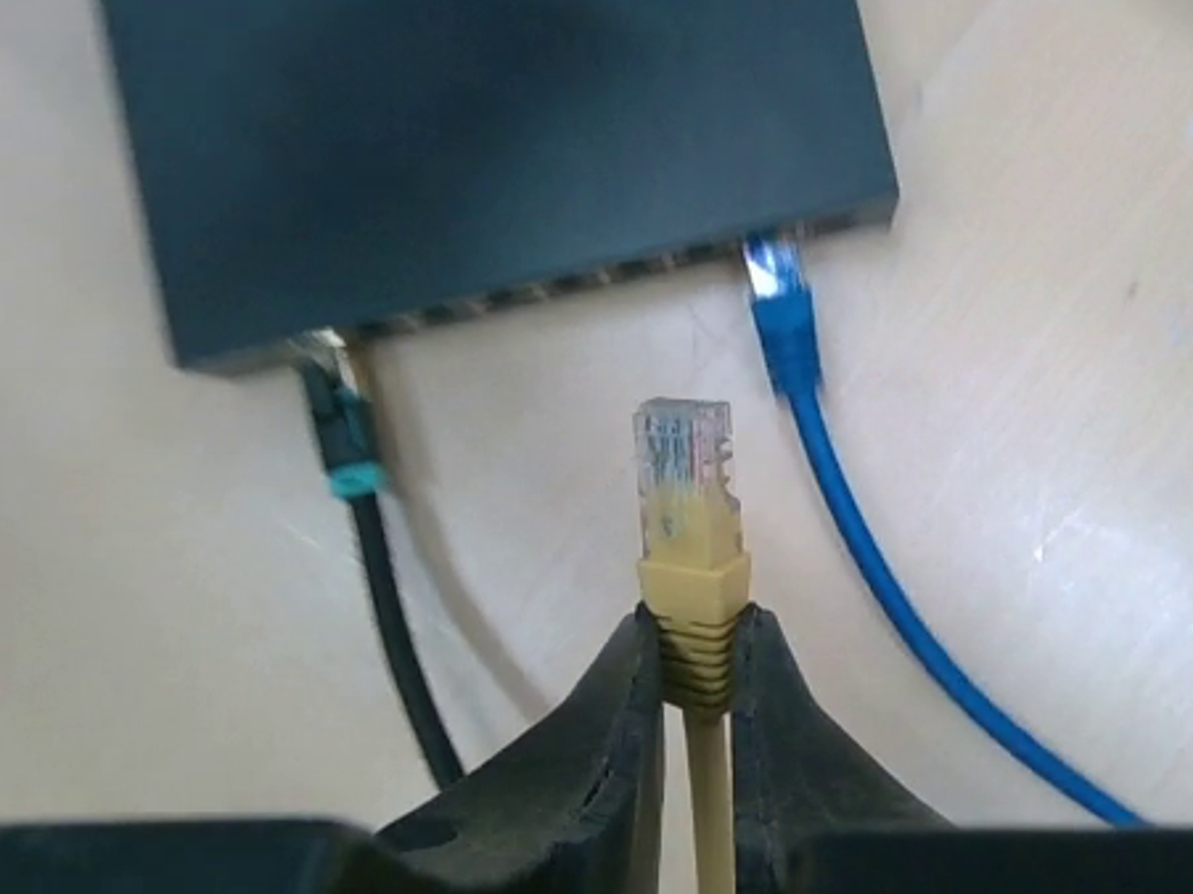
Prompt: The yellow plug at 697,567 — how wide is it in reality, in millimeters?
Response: roughly 14 mm

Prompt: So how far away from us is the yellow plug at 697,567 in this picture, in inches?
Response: roughly 5.3 in

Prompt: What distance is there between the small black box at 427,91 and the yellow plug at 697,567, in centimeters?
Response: roughly 13.6 cm

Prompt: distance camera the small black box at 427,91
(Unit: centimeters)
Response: roughly 21.5 cm

